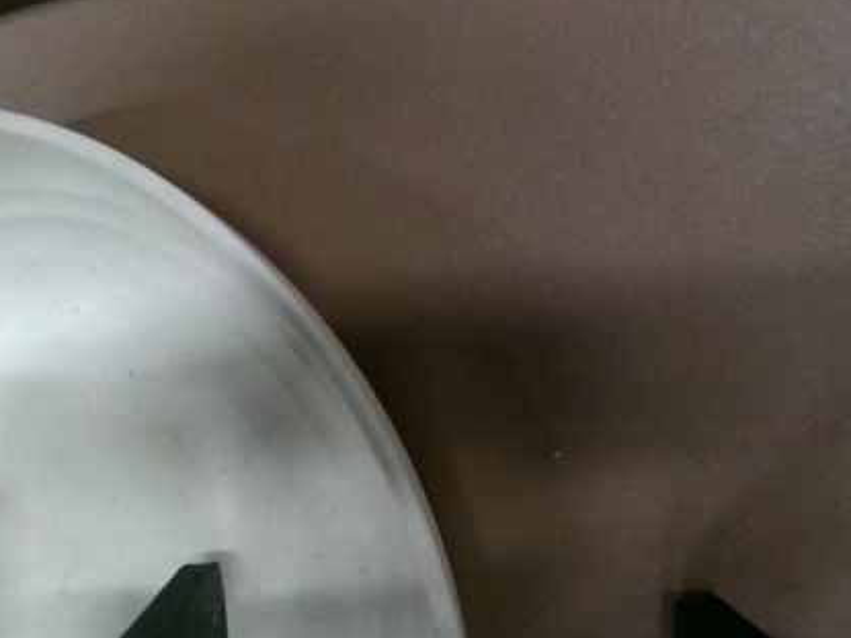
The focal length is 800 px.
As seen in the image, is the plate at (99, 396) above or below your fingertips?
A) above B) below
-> A)
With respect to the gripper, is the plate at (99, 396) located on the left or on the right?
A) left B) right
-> A)
